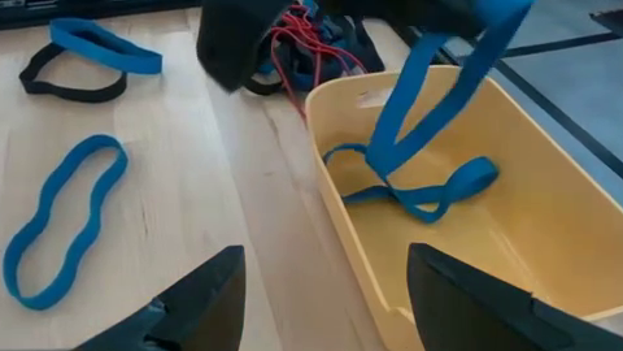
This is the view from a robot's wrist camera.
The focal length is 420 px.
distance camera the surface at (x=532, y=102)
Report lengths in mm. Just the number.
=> 1909
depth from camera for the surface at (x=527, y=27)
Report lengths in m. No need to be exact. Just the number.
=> 2.38
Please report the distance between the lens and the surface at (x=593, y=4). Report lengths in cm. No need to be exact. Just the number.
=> 261
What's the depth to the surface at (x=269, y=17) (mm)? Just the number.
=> 154
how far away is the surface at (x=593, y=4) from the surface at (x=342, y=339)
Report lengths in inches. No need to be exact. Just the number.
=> 120
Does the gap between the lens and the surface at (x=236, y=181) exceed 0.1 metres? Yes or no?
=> yes
